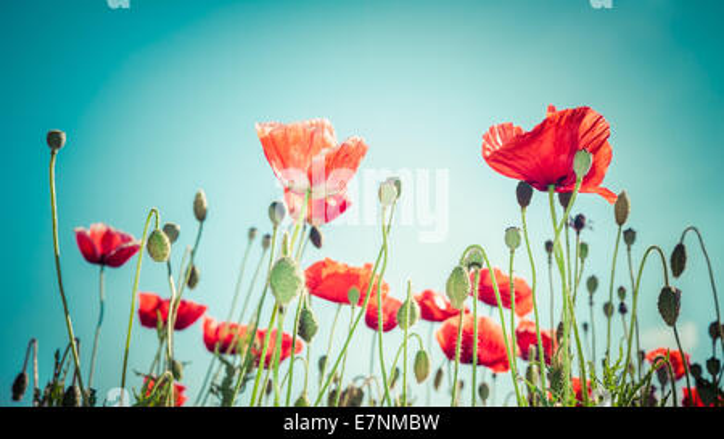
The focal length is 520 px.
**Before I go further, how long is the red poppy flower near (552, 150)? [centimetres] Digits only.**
7.2

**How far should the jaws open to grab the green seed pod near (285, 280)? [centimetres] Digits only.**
1.5

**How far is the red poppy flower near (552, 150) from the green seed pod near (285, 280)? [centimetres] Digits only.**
16.8

